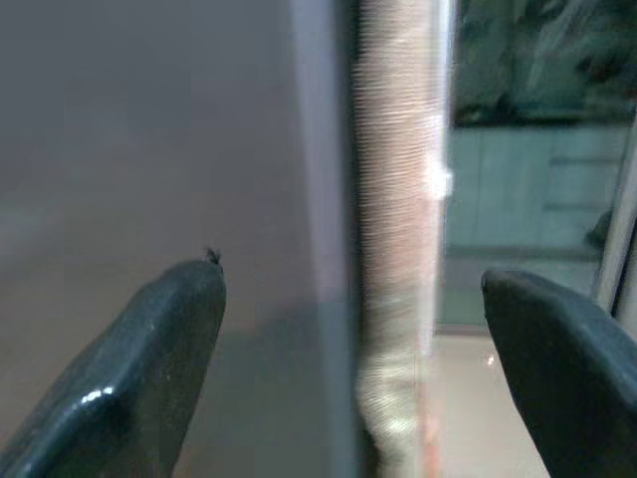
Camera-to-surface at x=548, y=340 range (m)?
0.07 m
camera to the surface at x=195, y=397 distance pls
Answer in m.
0.08 m
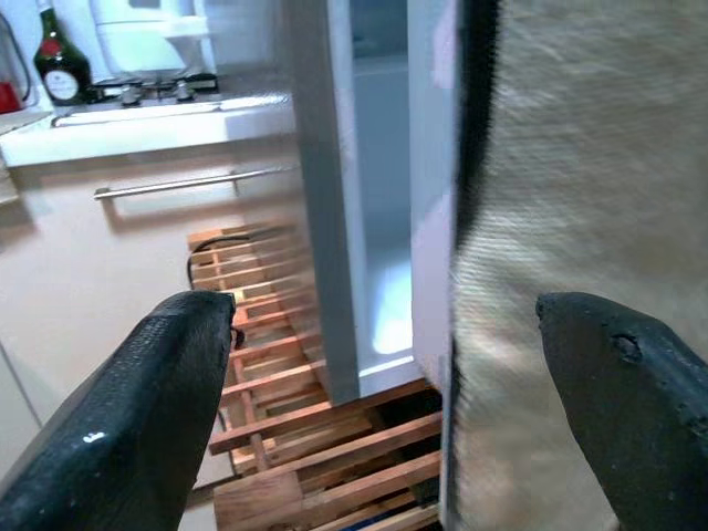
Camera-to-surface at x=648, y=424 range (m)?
0.07 m
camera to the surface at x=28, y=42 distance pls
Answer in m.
0.89 m
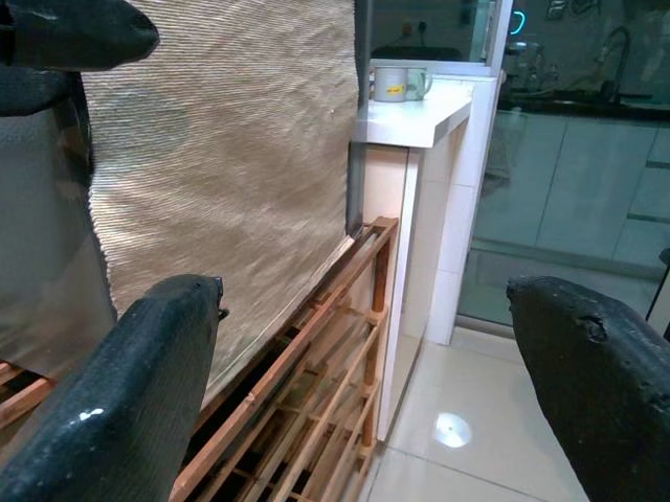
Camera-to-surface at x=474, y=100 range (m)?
0.97 m
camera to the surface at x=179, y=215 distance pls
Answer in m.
0.25 m
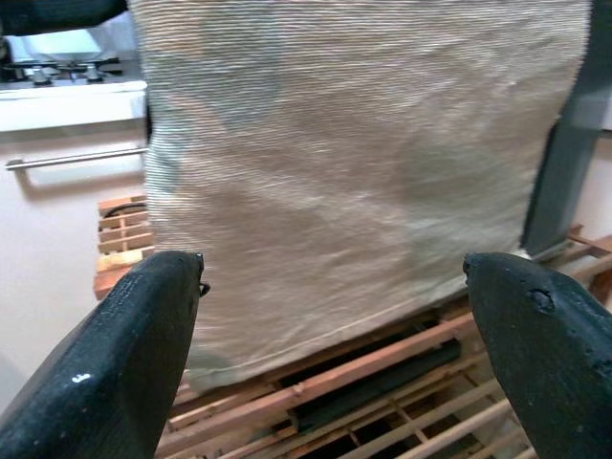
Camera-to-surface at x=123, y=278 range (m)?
0.07 m
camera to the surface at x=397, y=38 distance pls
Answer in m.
0.22 m
